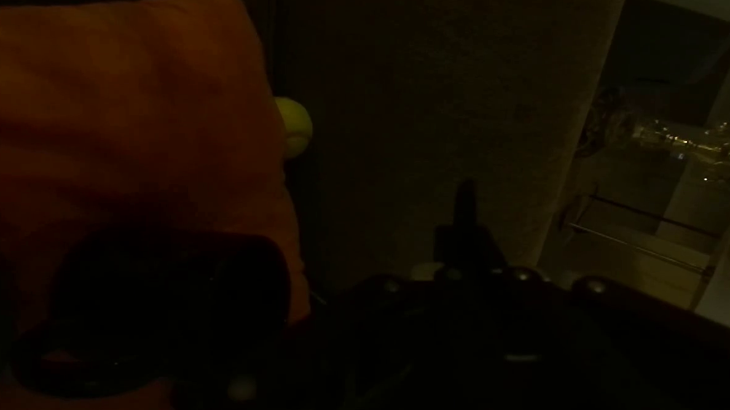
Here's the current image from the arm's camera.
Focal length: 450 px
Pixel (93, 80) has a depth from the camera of 24.3 cm.
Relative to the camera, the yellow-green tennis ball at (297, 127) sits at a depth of 42.0 cm.
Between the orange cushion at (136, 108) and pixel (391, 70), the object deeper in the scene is pixel (391, 70).
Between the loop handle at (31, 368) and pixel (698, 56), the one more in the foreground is the loop handle at (31, 368).
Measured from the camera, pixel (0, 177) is 21.4 cm away.
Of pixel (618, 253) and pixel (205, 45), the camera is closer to pixel (205, 45).
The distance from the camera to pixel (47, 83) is 23.0 cm.
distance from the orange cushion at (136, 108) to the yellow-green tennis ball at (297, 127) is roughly 17.8 cm
